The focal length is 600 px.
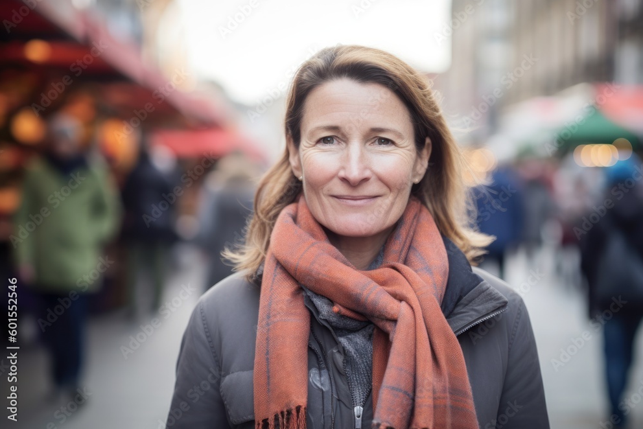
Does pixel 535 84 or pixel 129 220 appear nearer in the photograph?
pixel 129 220

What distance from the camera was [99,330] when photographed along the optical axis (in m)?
7.83

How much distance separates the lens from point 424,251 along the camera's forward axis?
203 cm

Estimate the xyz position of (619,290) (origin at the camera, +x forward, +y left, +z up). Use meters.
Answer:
(4.86, -2.42, -0.62)

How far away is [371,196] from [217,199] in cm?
469

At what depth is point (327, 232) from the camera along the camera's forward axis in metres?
2.14

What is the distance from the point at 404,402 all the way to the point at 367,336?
0.86 ft

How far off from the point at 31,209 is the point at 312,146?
4128mm

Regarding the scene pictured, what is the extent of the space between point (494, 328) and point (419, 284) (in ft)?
1.02

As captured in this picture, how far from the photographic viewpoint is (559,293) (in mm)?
10667

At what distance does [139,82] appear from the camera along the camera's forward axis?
8.06 m

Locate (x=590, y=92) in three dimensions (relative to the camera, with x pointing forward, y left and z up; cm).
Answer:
(1692, -758, 343)

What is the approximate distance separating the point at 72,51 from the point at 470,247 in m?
5.79

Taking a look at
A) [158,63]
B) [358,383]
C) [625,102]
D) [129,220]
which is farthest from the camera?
[158,63]

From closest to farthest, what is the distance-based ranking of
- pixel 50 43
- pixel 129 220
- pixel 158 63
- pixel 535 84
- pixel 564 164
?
1. pixel 50 43
2. pixel 129 220
3. pixel 564 164
4. pixel 158 63
5. pixel 535 84

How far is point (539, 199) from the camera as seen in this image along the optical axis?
12737 millimetres

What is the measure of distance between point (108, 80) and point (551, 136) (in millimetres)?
11269

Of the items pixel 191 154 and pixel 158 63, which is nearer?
pixel 191 154

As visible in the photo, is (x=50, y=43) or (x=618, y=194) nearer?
(x=618, y=194)

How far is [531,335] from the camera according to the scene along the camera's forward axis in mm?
2042

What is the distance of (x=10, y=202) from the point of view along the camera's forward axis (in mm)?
7829

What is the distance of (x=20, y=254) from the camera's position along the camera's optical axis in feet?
17.1

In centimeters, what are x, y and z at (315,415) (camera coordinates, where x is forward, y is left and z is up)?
(181, 2, -61)
